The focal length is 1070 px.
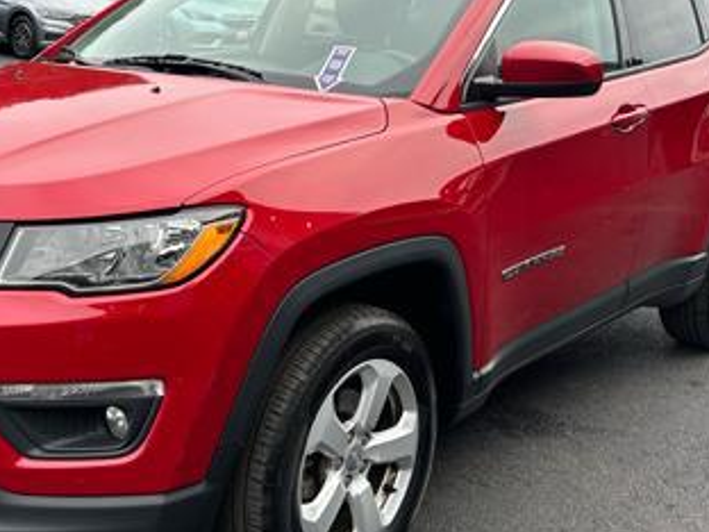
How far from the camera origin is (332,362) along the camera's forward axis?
2640 millimetres

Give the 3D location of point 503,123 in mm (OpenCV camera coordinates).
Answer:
(432, -420, 3228)

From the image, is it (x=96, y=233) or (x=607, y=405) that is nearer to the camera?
(x=96, y=233)

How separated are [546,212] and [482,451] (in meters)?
0.99

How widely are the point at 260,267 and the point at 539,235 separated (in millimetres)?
1285

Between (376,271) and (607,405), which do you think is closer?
(376,271)

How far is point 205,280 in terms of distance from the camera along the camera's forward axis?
7.53ft

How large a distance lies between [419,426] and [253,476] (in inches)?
25.8

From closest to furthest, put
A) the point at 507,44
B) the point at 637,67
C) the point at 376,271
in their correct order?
1. the point at 376,271
2. the point at 507,44
3. the point at 637,67

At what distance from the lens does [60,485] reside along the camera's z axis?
2276mm

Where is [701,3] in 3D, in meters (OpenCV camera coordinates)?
(1.49, -1.14, 4.84)

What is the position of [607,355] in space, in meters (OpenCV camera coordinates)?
(1.13, 0.40, 5.09)

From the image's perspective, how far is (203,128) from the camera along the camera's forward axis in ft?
8.53

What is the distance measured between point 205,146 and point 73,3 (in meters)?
14.8

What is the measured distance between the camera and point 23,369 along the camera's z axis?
2200mm

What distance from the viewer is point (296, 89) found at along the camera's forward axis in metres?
3.05

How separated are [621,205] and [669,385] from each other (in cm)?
120

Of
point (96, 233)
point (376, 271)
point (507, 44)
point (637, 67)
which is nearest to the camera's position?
point (96, 233)

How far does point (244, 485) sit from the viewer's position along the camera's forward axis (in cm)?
256

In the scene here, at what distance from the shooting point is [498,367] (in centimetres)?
337

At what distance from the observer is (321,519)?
2.77m

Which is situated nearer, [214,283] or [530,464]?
[214,283]

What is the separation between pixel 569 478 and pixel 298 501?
4.72 ft
